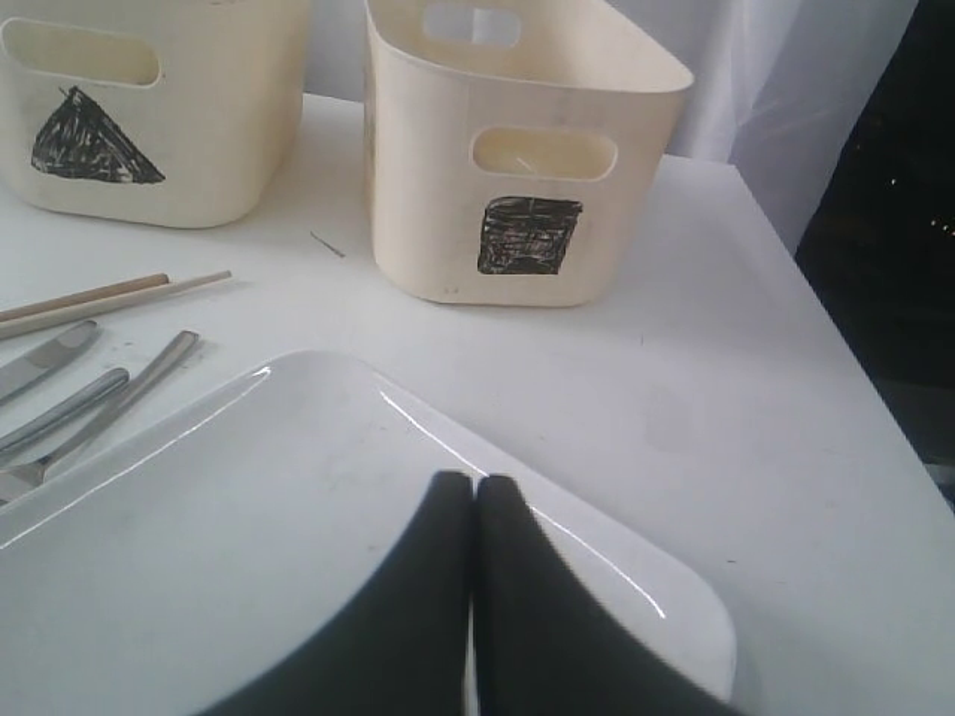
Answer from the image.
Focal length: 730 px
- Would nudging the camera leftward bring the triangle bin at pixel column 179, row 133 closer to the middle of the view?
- Yes.
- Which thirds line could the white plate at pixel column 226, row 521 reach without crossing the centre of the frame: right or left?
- Left.
